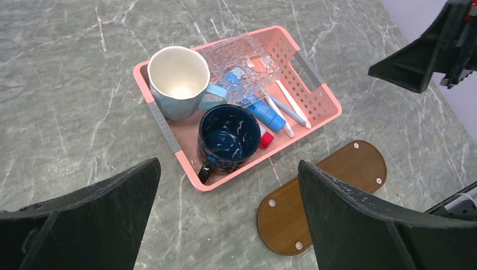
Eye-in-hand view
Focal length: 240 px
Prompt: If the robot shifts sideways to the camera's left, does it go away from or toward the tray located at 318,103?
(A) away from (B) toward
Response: (A)

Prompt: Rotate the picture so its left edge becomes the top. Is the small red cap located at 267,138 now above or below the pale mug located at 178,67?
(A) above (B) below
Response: (B)

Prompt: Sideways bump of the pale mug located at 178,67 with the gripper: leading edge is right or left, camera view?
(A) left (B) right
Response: (A)

